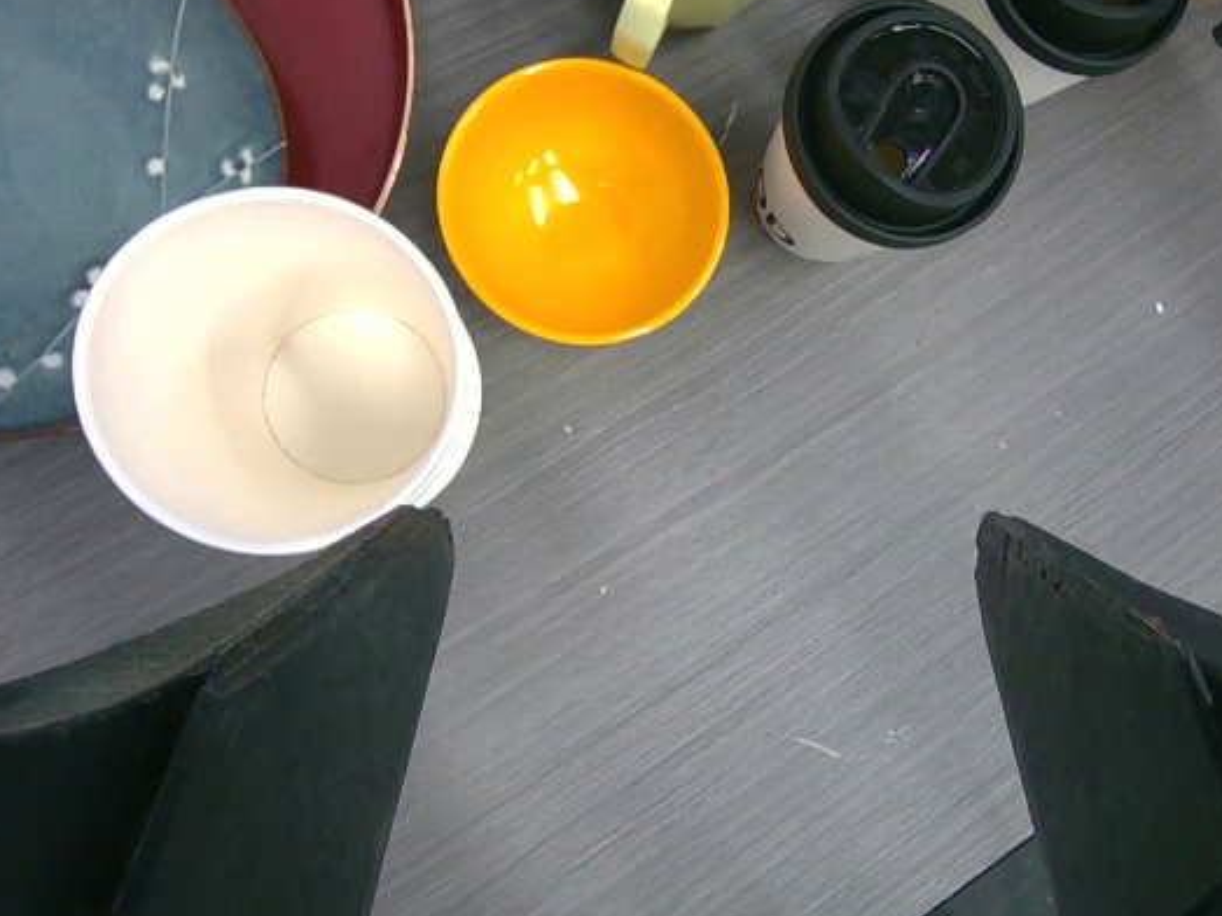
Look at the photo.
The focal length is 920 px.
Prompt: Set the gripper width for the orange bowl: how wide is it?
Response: The width across the orange bowl works out to 4.4 inches.

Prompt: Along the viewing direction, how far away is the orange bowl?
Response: In camera coordinates, the orange bowl has a depth of 15.4 inches.

